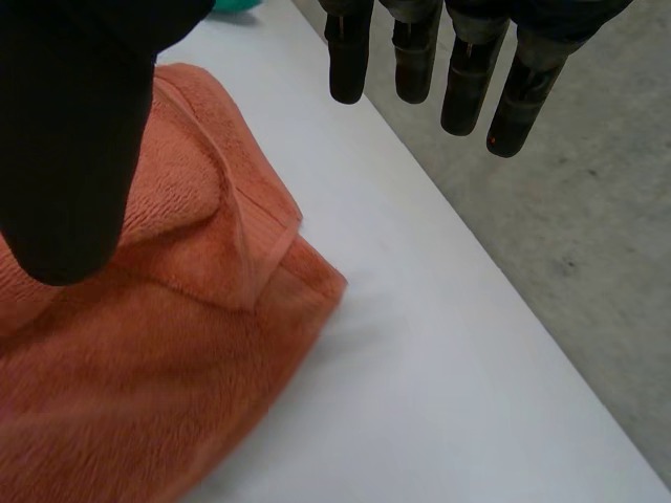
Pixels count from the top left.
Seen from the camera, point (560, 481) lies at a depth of 33.9 cm.
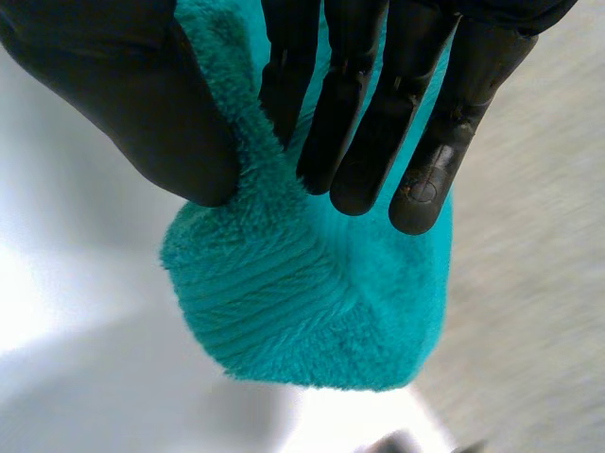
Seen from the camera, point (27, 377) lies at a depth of 19.0 cm.
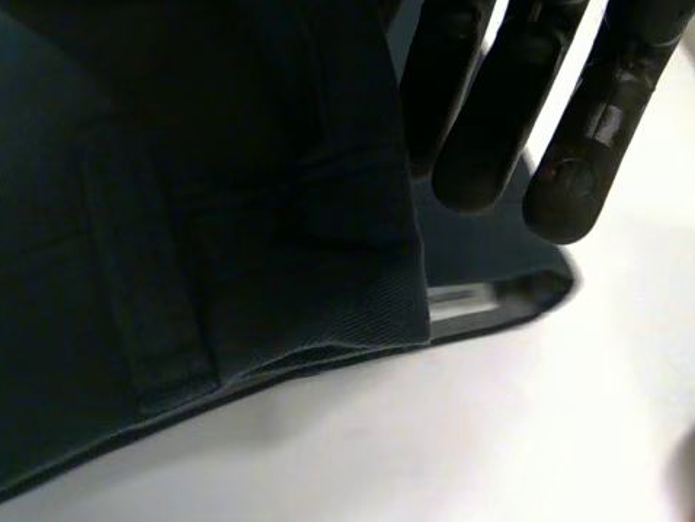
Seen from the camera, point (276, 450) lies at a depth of 19.3 cm.
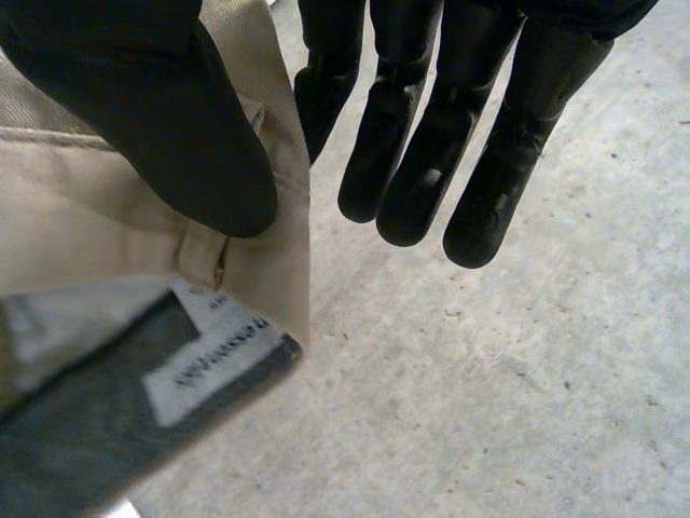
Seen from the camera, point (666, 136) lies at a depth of 70.4 cm.
